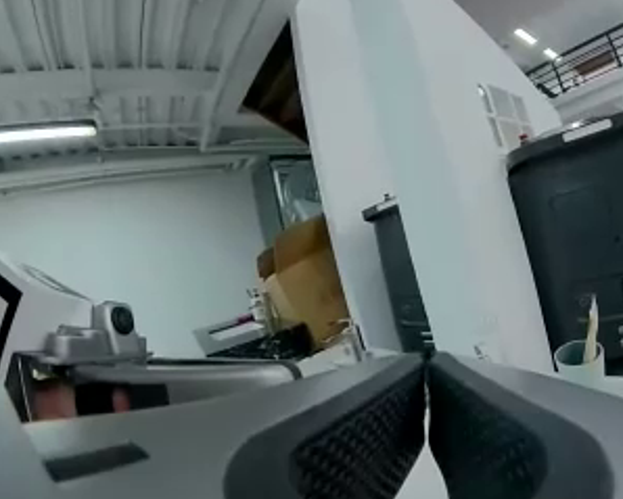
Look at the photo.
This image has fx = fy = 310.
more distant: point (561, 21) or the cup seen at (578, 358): point (561, 21)
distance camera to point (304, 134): 3.13 meters
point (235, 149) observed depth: 3.67 meters
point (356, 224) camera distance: 1.60 meters
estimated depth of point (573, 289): 0.65 meters
